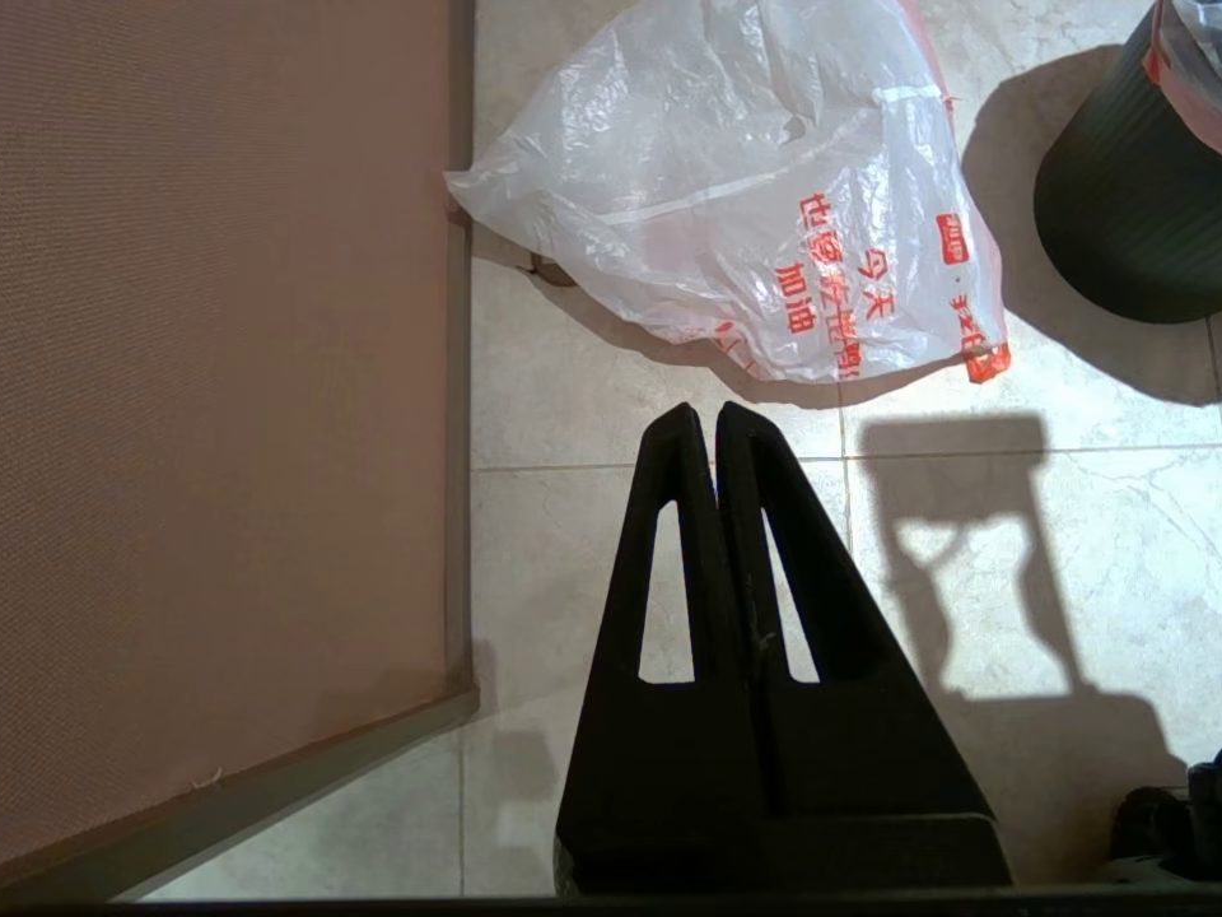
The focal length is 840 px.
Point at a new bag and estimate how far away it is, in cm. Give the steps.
Position in the image: (761, 191)
Edge pixels: (449, 191), (965, 191)
Span in the image = 965 − 449 = 516 px
Physical span ≈ 37.7 cm
Depth = focal length × physical span ÷ span in the image = 840 × 37.7 ÷ 516 = 61.4 cm
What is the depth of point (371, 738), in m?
0.46
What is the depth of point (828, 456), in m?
0.67
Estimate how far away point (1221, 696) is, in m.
0.63
